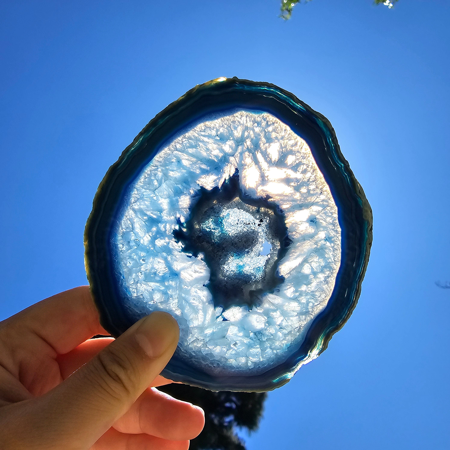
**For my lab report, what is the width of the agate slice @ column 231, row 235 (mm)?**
102 mm

